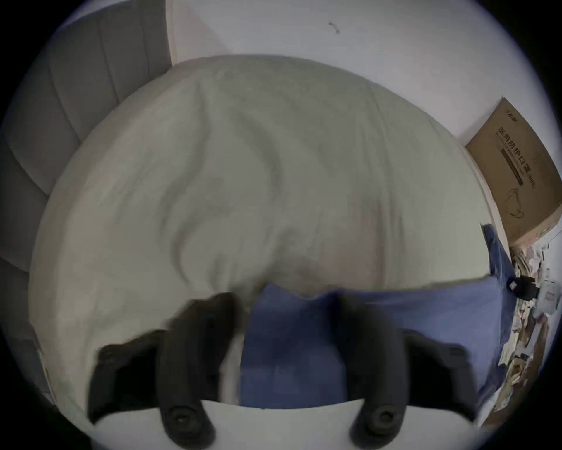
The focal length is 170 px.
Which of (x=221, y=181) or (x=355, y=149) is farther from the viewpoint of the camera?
(x=355, y=149)

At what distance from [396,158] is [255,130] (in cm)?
18.9

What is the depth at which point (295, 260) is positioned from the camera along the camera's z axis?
11.2cm

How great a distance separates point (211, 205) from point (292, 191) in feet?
0.21

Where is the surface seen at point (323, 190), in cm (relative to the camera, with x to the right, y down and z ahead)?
(3.6, -3.0, 13.9)

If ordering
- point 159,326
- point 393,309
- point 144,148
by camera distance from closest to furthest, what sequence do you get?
point 159,326
point 393,309
point 144,148

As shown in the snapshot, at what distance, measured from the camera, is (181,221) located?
0.11 m

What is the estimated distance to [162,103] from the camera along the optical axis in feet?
0.61

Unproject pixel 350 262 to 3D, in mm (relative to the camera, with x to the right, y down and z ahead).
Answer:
(52, 27, 116)

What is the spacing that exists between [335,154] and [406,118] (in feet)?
1.10

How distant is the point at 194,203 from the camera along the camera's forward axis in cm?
11.9

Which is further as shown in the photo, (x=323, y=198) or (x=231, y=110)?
(x=231, y=110)

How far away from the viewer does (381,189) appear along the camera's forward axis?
0.15m

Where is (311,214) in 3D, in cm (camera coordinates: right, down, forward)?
(2.4, -0.9, 12.8)

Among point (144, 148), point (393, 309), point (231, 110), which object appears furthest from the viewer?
point (231, 110)

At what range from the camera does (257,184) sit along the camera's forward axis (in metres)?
0.13

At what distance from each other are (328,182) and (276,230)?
0.219 feet

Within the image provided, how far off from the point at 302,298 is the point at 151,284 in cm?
11.0

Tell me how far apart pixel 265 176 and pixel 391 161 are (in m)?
0.17

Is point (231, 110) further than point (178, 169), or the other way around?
point (231, 110)

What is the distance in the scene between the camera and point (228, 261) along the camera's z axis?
0.348ft

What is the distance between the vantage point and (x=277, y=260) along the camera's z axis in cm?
11.1

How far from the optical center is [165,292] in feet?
0.30
